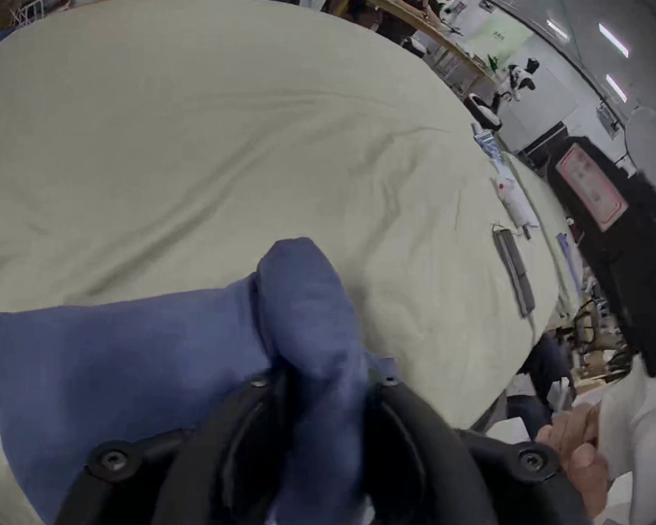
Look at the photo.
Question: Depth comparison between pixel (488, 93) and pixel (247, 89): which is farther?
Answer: pixel (488, 93)

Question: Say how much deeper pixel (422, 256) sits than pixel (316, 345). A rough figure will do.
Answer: approx. 16 centimetres

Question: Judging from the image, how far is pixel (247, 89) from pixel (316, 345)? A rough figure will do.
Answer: approx. 28 centimetres

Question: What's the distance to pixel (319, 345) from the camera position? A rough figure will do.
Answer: approx. 9 centimetres

